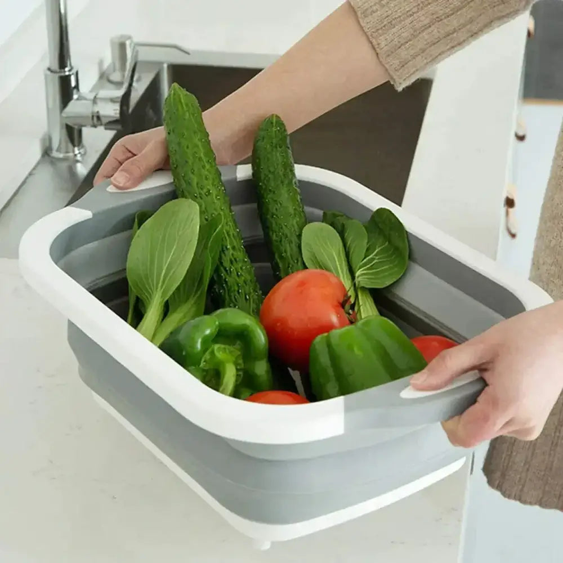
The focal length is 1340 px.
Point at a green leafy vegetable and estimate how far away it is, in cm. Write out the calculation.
Pixel: (161, 257)
Opposite edges: (139, 331), (181, 199)
Size in the image = √((181 - 139)² + (331 - 199)²) = 139 px
Real size ≈ 10.7 cm
Distance = focal length · real size / size in the image = 1340 · 10.7 / 139 = 103.2 cm
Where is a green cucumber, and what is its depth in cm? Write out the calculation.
Pixel: (209, 199)
Opposite edges: (172, 84), (251, 314)
Size in the image = √((251 - 172)² + (314 - 84)²) = 243 px
Real size ≈ 19.9 cm
Distance = focal length · real size / size in the image = 1340 · 19.9 / 243 = 109.7 cm
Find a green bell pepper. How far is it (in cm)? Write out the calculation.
Pixel: (361, 358)
Opposite edges: (309, 370), (414, 344)
Size in the image = √((414 - 309)² + (370 - 344)²) = 108 px
Real size ≈ 7.7 cm
Distance = focal length · real size / size in the image = 1340 · 7.7 / 108 = 95.5 cm
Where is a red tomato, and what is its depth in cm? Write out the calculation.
Pixel: (303, 313)
Opposite edges: (275, 355), (329, 272)
Size in the image = √((329 - 275)² + (355 - 272)²) = 99 px
Real size ≈ 7.5 cm
Distance = focal length · real size / size in the image = 1340 · 7.5 / 99 = 101.5 cm
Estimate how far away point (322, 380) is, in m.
0.957
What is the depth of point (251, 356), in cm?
97.1
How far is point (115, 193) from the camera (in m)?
1.091
